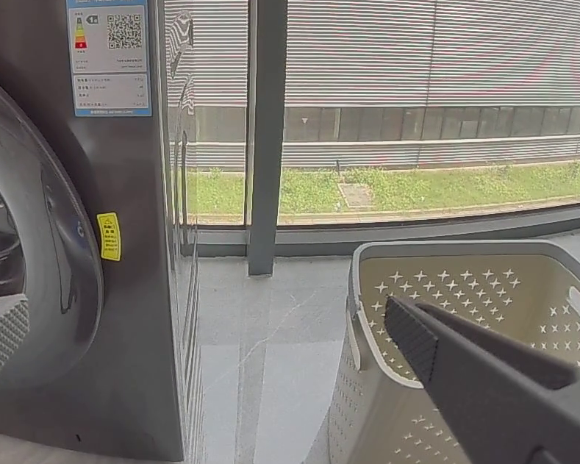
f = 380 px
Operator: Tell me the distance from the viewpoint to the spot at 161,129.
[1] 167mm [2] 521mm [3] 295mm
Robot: 3
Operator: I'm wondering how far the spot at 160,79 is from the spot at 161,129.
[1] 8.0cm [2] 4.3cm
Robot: 2
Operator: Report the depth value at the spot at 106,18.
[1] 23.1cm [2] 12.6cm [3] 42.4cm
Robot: 1
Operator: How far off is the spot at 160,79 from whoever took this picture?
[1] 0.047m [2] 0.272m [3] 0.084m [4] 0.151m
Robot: 2
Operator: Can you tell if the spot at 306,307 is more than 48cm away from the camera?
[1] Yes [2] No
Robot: 1
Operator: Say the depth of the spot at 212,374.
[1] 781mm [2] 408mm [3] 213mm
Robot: 1
